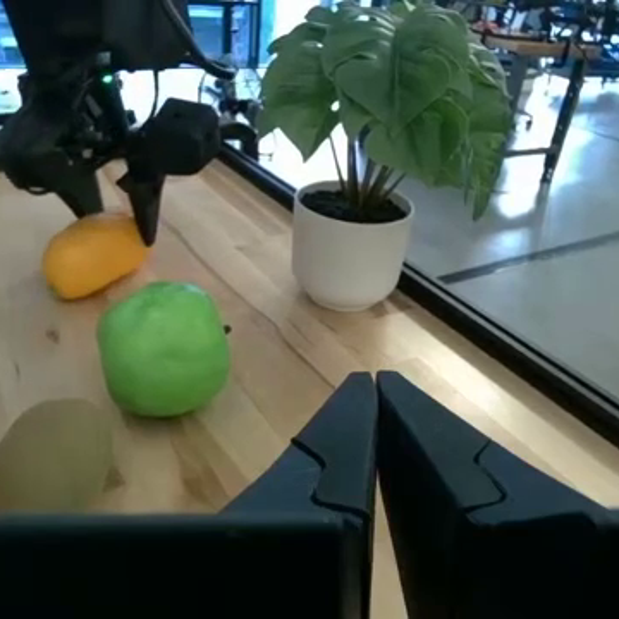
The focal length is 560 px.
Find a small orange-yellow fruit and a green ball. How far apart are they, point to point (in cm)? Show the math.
Small orange-yellow fruit: at (97, 250), depth ≈ 42.6 cm
Green ball: at (160, 329), depth ≈ 29.9 cm
Offset in the image plane ≈ 10.4 cm
Depth offset = 42.6 - 29.9 = 12.7 cm
Distance = sqrt(offset in the image plane^2 + depth offset^2) = sqrt(10.4^2 + 12.7^2) = 16.4 cm
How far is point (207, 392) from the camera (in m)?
0.317
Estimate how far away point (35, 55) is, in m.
0.370
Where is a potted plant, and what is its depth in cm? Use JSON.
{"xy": [379, 71], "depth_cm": 31.8}
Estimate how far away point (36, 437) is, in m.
0.255
